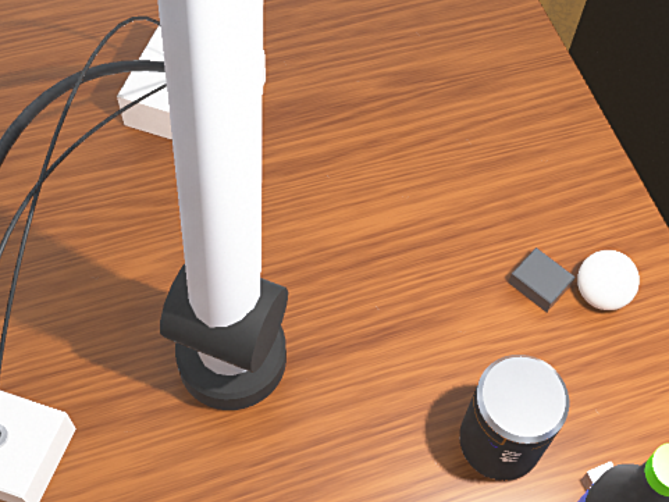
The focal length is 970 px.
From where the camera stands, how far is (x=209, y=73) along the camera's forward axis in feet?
1.76

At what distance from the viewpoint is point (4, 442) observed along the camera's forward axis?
0.81 m

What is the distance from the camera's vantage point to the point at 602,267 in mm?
888

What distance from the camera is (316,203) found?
0.98m

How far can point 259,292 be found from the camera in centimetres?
77.0

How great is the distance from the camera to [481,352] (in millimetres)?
903

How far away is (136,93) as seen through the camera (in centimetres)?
97.3

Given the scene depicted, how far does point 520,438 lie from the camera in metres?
0.75

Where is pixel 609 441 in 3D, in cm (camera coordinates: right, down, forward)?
(24.6, 17.0, 86.4)

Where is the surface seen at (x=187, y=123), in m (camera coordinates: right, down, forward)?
(-0.087, -0.076, 0.577)

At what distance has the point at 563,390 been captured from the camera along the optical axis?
770mm

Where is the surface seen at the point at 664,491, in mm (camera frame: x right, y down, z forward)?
(211, 154, 620)
